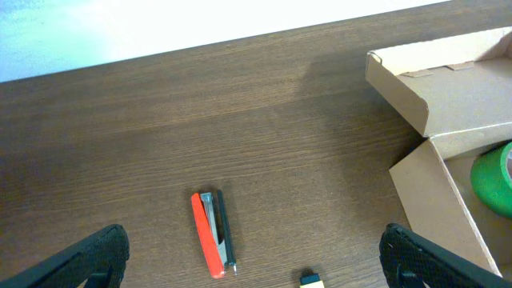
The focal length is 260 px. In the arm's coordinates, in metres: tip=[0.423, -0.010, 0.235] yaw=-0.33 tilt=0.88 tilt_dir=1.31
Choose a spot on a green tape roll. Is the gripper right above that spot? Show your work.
Green tape roll: pixel (491, 169)
Where the gripper would land: (270, 254)
Gap right in the image ≈ 0.265 m
Gap up in the image ≈ 0.092 m
Image right, in the arm's axes = (cos(yaw), sin(yaw)) = (cos(-0.33), sin(-0.33)) = (0.946, -0.324)
Image up, in the arm's axes = (-sin(yaw), cos(yaw)) = (0.324, 0.946)
Move = gap right · image right + gap up · image up = 0.265 · (0.946, -0.324) + 0.092 · (0.324, 0.946) = (0.280, 0.001) m
New position = tip + move = (0.423, -0.010) + (0.280, 0.001) = (0.703, -0.009) m
Length of the move = √(0.280² + 0.001²) = 0.280 m
Lined up (within 0.02 m)? 0.280 ≥ 0.02, so no
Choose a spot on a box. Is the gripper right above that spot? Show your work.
Box: pixel (442, 78)
Where the gripper would land: (270, 254)
Gap right in the image ≈ 0.231 m
Gap up in the image ≈ 0.211 m
Image right, in the arm's axes = (cos(yaw), sin(yaw)) = (cos(-0.33), sin(-0.33)) = (0.946, -0.324)
Image up, in the arm's axes = (-sin(yaw), cos(yaw)) = (0.324, 0.946)
Move = gap right · image right + gap up · image up = 0.231 · (0.946, -0.324) + 0.211 · (0.324, 0.946) = (0.287, 0.125) m
New position = tip + move = (0.423, -0.010) + (0.287, 0.125) = (0.710, 0.115) m
Length of the move = √(0.287² + 0.125²) = 0.313 m
Lined up (within 0.02 m)? 0.313 ≥ 0.02, so no
